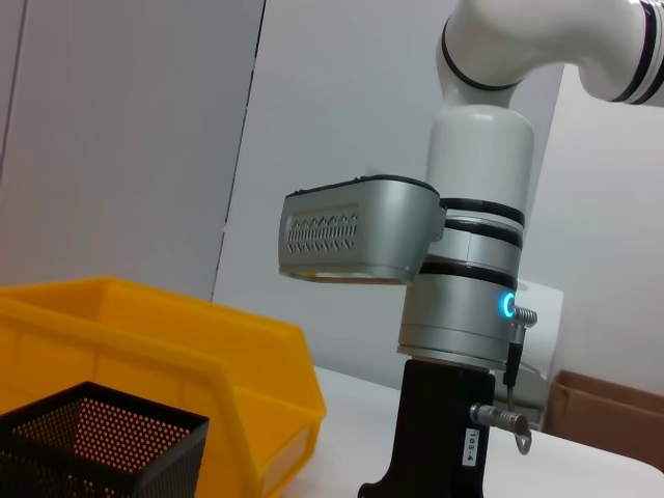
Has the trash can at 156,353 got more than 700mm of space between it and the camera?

no

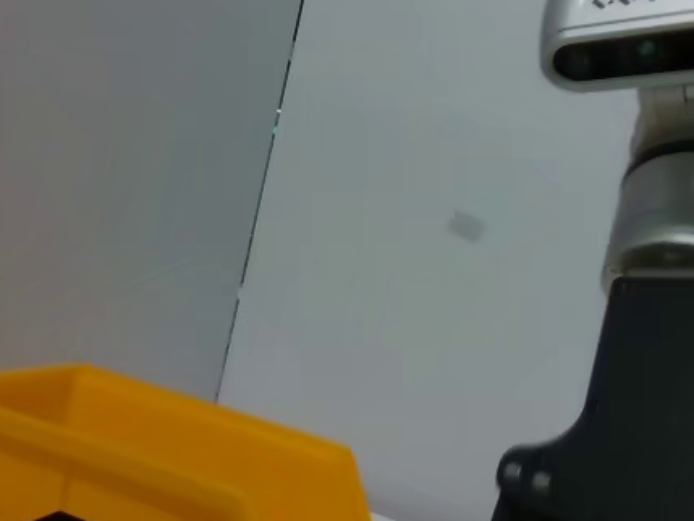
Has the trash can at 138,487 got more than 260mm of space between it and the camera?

yes

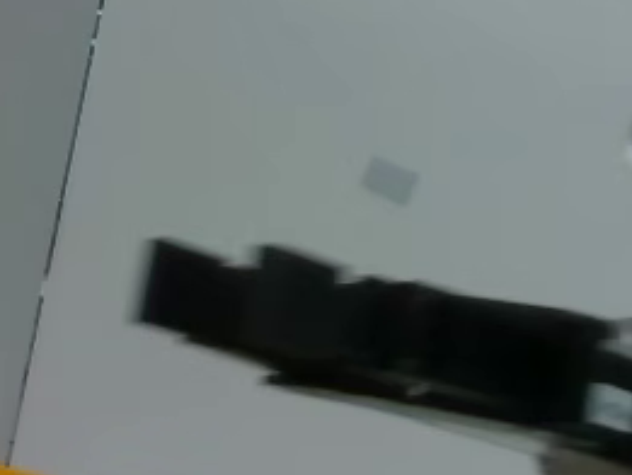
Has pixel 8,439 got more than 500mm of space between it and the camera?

yes

